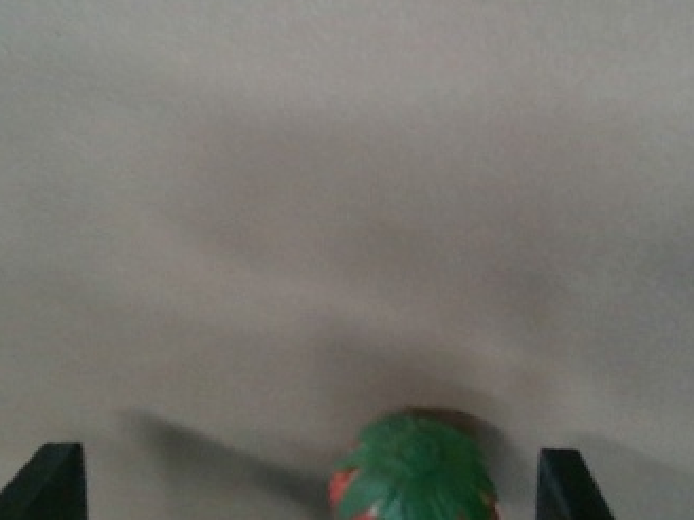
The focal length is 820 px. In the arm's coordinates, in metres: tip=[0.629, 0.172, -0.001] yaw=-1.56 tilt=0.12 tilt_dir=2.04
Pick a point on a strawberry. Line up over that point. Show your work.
Strawberry: pixel (413, 491)
Where the gripper would land: (322, 461)
Offset right in the image ≈ 0.019 m
Offset up in the image ≈ 0.009 m (as if seen from straight overhead; perspective puts the point's pixel below the landing spot)
Image right, in the arm's axes = (cos(yaw), sin(yaw)) = (cos(-1.56), sin(-1.56)) = (0.011, -1.000)
Image up, in the arm's axes = (-sin(yaw), cos(yaw)) = (1.000, 0.011)
Move = offset right * image right + offset up * image up = 0.019 * (0.011, -1.000) + 0.009 * (1.000, 0.011) = (0.009, -0.019) m
Target = tip + move = (0.629, 0.172) + (0.009, -0.019) = (0.638, 0.153) m
Distance to move = sqrt(0.009^2 + (-0.019)^2) = 0.021 m
Lined up to begin with (within 0.02 m)? 0.021 >= 0.02, so no
